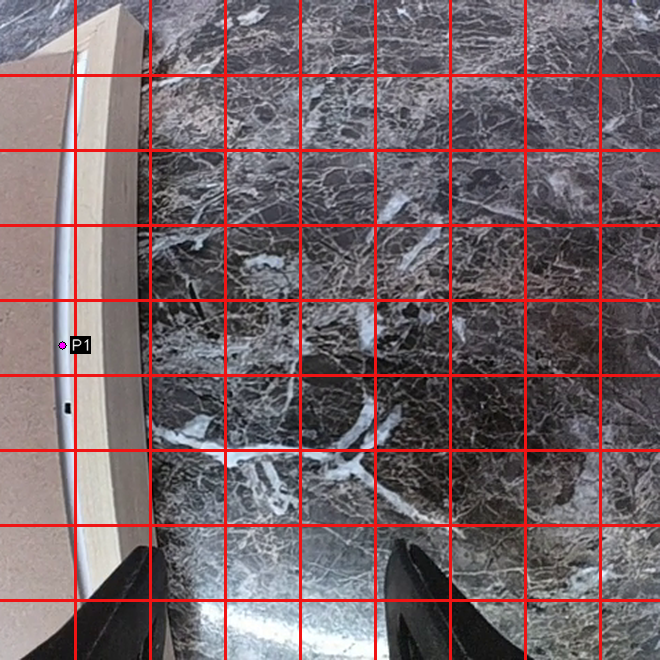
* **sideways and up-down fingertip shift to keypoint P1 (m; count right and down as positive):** [-0.085, -0.007]
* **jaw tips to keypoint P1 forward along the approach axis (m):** 0.092
